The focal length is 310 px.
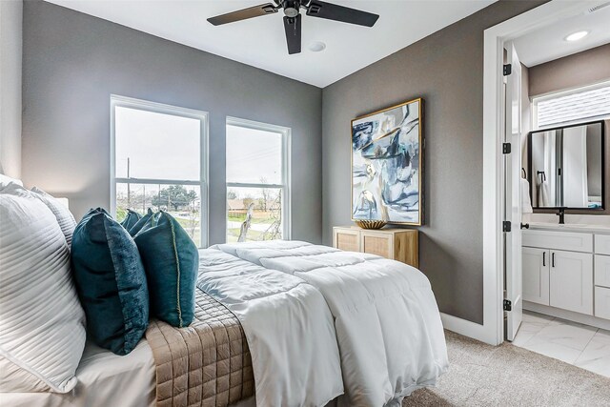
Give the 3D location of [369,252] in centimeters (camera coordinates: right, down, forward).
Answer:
(66, 50, 316)

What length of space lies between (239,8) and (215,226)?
6.88 feet

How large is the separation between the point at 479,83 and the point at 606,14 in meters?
1.25

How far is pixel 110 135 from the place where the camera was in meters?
2.80

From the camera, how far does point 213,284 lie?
5.06 feet

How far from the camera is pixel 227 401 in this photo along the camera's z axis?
112cm

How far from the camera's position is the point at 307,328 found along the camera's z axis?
4.21 ft

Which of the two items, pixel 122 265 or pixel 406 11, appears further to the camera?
pixel 406 11

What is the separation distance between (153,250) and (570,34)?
4.02 m

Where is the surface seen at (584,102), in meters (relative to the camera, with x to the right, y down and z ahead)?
(2.99, -1.08, 3.30)

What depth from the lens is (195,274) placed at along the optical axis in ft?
4.17

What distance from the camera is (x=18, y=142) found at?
2.33m

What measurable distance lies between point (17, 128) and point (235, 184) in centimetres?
190

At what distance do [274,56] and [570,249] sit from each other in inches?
139

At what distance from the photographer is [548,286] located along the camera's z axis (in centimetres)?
303

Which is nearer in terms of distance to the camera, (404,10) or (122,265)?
(122,265)

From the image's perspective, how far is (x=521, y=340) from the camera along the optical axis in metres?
2.56

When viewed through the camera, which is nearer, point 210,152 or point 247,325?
point 247,325

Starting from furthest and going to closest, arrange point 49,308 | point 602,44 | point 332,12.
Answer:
point 602,44 → point 332,12 → point 49,308

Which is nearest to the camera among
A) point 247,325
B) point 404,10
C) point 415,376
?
point 247,325

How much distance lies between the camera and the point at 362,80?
376 centimetres

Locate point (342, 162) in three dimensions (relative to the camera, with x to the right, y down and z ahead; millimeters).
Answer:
(494, -538, 4051)

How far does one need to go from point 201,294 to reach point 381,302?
0.89 m
